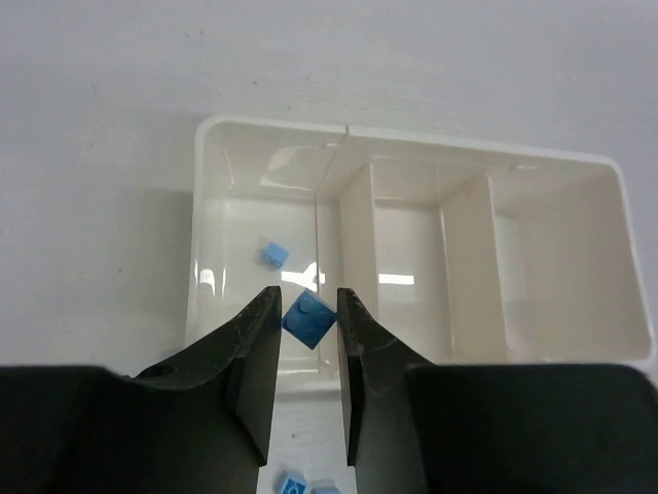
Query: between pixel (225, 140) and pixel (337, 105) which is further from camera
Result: pixel (337, 105)
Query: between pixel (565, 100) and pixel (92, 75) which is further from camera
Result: pixel (565, 100)
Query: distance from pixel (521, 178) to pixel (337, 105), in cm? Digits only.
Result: 15.4
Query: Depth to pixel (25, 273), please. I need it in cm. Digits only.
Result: 24.9
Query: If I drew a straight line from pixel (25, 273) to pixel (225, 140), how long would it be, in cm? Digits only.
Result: 15.6
